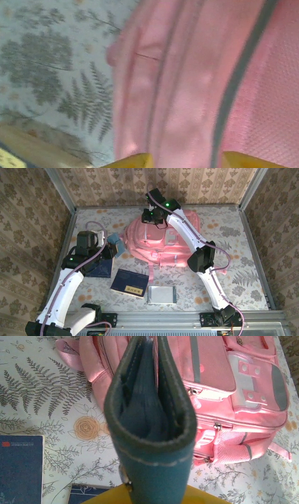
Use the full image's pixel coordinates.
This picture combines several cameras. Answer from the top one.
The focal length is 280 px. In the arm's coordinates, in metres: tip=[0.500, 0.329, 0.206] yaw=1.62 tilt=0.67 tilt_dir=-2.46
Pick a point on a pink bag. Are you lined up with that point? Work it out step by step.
Pink bag: pixel (189, 101)
Going straight down, the gripper lands at: (235, 133)
Gap right in the image ≈ -0.027 m
Gap up in the image ≈ 0.016 m
Image right, in the arm's axes = (cos(yaw), sin(yaw)) = (cos(1.62), sin(1.62)) = (-0.049, 0.999)
Image up, in the arm's axes = (-sin(yaw), cos(yaw)) = (-0.999, -0.049)
Move = gap right × image right + gap up × image up = -0.027 × (-0.049, 0.999) + 0.016 × (-0.999, -0.049) = (-0.015, -0.028) m
New position = tip + move = (0.500, 0.329) + (-0.015, -0.028) = (0.485, 0.301) m
Distance to move = √((-0.015)² + (-0.028)²) = 0.032 m
Lined up (within 0.02 m)? 0.032 ≥ 0.02, so no
